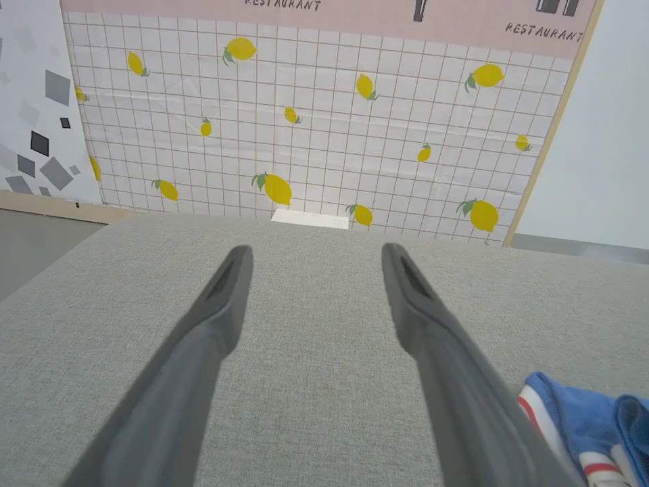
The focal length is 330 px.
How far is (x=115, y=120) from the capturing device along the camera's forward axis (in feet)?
2.888

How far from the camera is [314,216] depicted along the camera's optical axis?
38.25 inches

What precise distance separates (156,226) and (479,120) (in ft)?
2.569

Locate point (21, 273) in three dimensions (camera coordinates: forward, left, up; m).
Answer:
(0.837, 0.831, -0.084)

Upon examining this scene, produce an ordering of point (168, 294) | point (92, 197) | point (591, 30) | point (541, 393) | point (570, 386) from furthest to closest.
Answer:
1. point (92, 197)
2. point (591, 30)
3. point (168, 294)
4. point (570, 386)
5. point (541, 393)

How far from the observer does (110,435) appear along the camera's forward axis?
5.3cm

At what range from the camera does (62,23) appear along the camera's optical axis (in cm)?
75.7

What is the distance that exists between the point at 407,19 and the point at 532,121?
39.3 centimetres

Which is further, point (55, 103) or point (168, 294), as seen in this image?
point (55, 103)

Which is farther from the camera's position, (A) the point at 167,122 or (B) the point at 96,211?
(B) the point at 96,211

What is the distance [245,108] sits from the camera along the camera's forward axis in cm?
84.5

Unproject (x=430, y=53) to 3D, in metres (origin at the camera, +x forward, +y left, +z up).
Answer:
(0.760, -0.247, 0.444)

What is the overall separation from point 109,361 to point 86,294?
3.94 inches

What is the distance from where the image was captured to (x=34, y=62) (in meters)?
0.807

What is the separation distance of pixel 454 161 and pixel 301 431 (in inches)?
32.83

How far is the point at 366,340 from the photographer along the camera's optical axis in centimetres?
27.4

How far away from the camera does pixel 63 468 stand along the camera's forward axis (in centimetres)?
17.3

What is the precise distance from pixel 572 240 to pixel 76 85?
64.21 inches

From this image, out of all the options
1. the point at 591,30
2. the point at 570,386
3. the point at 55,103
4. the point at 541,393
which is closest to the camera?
the point at 541,393

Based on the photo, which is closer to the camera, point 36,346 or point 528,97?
point 36,346

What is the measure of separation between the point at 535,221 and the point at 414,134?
59.9cm

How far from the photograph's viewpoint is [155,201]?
1005mm

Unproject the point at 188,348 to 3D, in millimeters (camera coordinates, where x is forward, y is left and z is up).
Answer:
(73, 30, -23)
